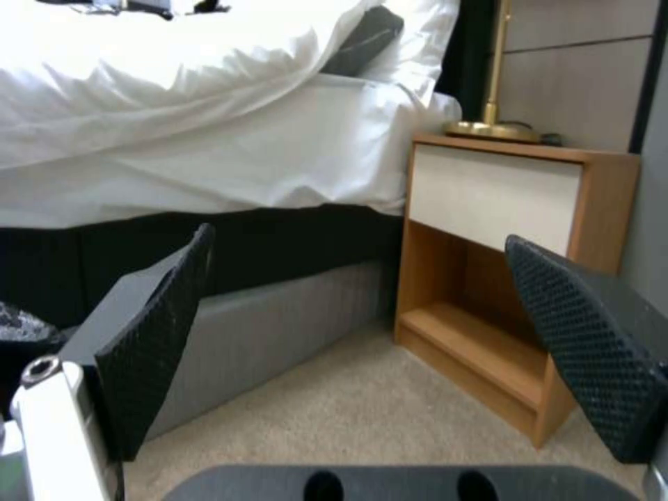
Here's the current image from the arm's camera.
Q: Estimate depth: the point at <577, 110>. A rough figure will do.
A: Depth: 32 inches.
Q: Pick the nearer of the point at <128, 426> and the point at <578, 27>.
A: The point at <128, 426>, it seems.
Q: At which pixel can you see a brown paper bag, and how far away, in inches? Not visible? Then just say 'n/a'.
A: n/a
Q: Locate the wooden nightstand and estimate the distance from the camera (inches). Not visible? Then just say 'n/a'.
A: <487, 282>, 41 inches
